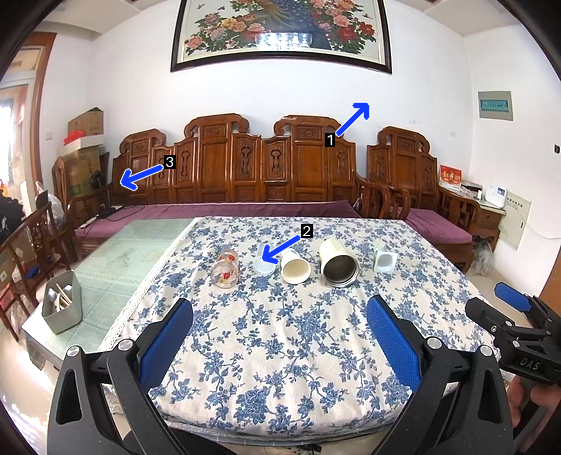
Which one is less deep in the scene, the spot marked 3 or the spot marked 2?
The spot marked 2
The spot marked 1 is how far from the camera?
54.4 inches
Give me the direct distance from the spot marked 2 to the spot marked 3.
70.6 inches
